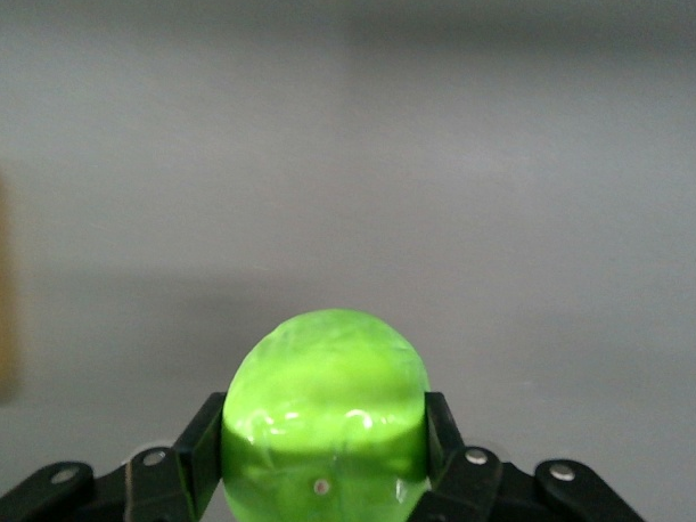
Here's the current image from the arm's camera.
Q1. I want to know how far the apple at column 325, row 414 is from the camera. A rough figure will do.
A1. about 5 inches

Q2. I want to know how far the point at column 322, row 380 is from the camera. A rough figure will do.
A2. about 5 inches

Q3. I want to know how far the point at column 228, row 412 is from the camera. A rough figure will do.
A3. about 6 inches

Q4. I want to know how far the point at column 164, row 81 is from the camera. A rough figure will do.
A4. about 16 inches

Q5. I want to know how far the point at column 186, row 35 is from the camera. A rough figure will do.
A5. about 16 inches

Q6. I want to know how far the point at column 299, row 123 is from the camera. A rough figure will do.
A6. about 16 inches

